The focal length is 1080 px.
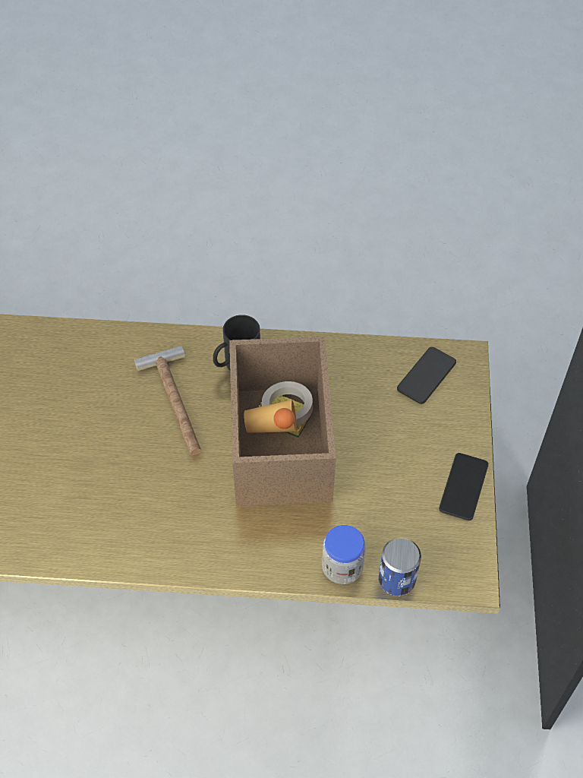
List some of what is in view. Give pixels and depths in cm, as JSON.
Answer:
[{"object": "hammer", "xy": [172, 391], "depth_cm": 236.2}, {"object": "cup", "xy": [266, 417], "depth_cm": 222.1}]

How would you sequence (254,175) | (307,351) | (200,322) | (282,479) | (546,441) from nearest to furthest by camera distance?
(282,479) → (307,351) → (546,441) → (200,322) → (254,175)

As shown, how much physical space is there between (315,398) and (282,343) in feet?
0.600

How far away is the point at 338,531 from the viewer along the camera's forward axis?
6.809 feet

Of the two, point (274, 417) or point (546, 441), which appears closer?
point (274, 417)

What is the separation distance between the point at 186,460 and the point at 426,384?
55.5 cm

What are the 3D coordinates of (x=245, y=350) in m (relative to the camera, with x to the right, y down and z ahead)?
(-0.096, -0.080, 2.272)

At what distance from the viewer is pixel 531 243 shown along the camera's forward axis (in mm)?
3536

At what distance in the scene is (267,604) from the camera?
2.801m

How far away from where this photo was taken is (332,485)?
217.9 cm

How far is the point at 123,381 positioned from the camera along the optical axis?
2.409m

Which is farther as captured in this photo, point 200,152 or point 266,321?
point 200,152

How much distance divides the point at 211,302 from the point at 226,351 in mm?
1035

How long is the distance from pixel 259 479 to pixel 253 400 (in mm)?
279

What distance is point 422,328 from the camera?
10.925ft

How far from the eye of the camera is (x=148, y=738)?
2601mm

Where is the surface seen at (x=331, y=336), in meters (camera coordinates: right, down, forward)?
(0.091, -0.121, 2.484)

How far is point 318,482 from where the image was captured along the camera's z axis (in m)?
2.164
